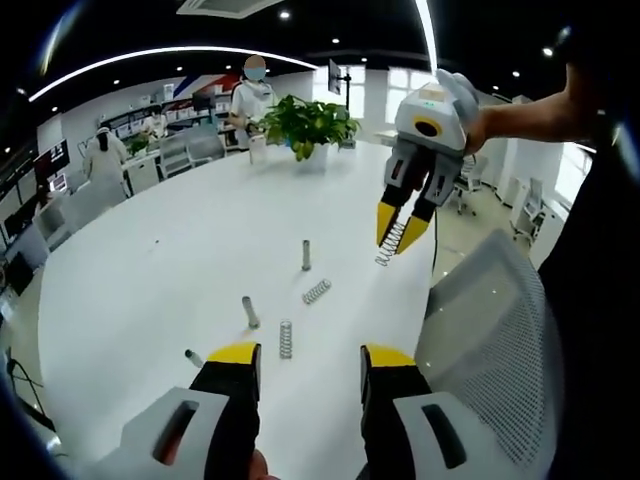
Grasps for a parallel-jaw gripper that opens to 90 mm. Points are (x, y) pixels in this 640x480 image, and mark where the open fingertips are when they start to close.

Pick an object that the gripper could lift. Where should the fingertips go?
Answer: [[235, 324], [264, 303]]

